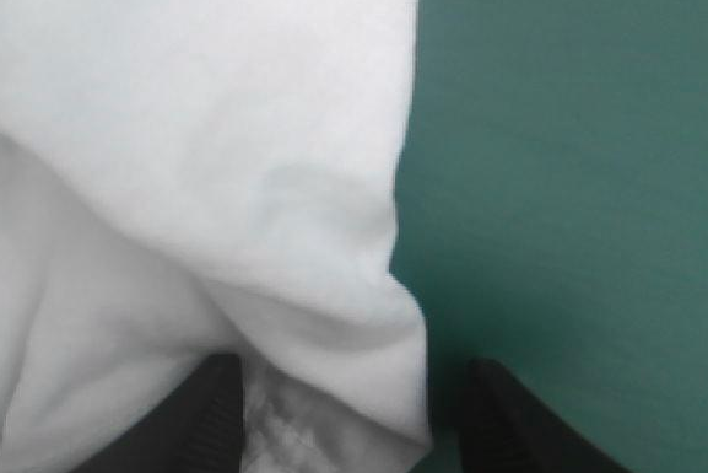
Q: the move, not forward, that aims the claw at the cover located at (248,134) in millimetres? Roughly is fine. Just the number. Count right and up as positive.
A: [-18, 53]
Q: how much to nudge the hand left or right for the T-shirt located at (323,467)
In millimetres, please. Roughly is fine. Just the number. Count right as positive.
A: -6
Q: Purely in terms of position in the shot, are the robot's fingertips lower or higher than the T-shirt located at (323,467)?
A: higher
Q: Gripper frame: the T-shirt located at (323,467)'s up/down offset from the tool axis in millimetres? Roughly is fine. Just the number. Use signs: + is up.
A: -14
